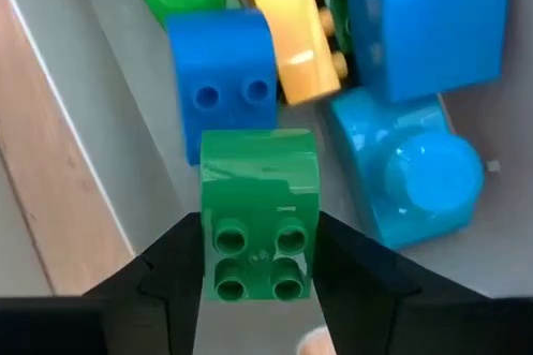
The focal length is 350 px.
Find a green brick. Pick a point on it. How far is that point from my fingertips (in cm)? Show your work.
Where the fingertips would meet: pixel (254, 226), depth: about 10.9 cm
Green brick: pixel (260, 189), depth: about 9.1 cm
Ahead = object depth - fingertip depth = 9.1 - 10.9 = -1.8 cm
Right of the fingertips: about 0.0 cm
Down from the fingertips: about -1.3 cm
Total distance = sqrt(ahead^2 + right^2 + down^2) = sqrt((-1.8)^2 + 0.0^2 + (-1.3)^2) = 2.2 cm
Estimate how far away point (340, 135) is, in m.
0.13
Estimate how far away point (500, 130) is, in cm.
11.5
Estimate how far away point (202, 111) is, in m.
0.11
